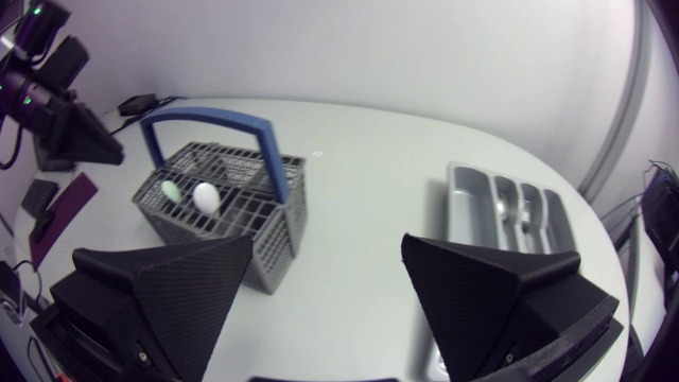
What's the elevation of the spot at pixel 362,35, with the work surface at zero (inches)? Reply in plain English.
It's 8.6 inches up.
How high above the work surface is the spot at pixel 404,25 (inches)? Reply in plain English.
It's 10.4 inches up.
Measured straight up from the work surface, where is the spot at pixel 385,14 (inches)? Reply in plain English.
Its height is 11.3 inches.
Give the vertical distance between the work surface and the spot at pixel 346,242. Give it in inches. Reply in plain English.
Its height is 0.0 inches.
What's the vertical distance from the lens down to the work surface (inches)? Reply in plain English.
The camera is at 11.9 inches.
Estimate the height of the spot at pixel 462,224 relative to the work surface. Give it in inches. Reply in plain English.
Its height is 0.0 inches.
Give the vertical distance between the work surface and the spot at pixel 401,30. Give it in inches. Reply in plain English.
It's 9.7 inches up.
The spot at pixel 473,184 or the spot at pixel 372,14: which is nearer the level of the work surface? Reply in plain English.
It's the spot at pixel 473,184.
